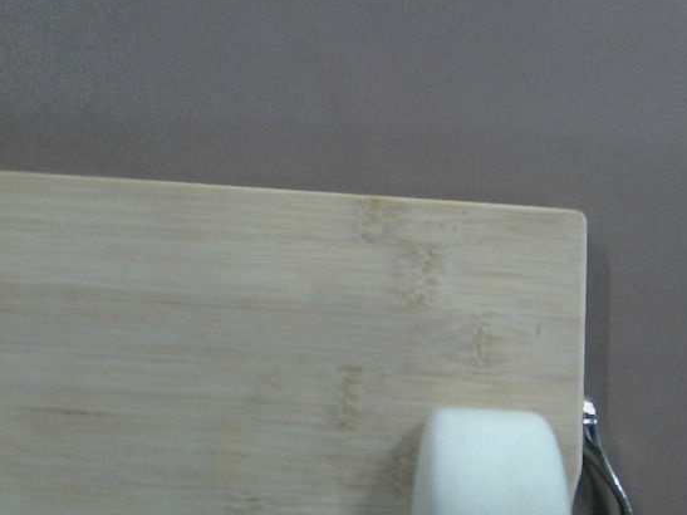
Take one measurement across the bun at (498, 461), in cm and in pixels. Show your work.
Real span ≈ 3.7 cm
Edges: (417, 461), (562, 461)
Span in the image = 562 − 417 = 145 px
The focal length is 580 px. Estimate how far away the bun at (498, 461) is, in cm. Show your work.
Depth = focal length × real span / span in the image = 580 × 3.7 / 145 = 14.8 cm
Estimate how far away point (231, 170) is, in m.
0.202
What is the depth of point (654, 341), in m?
0.195
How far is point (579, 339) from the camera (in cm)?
17.9
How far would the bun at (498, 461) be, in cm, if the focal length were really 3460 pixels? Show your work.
Depth = focal length × real span / span in the image = 3460 × 3.7 / 145 = 88.3 cm
